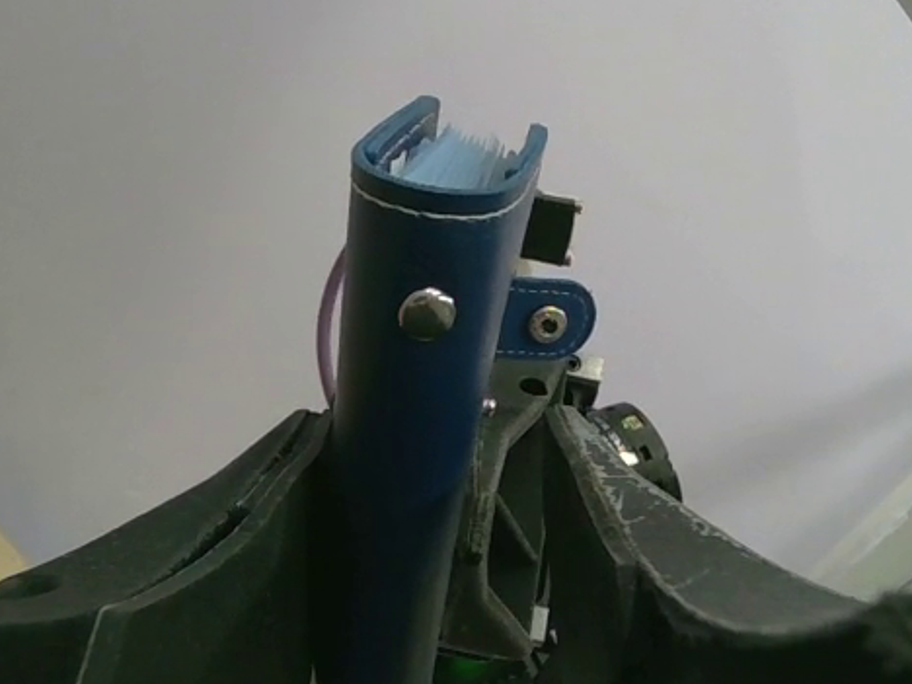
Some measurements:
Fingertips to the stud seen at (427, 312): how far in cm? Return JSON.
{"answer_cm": 5.2}

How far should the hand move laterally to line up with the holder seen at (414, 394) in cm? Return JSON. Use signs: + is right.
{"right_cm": -0.1}

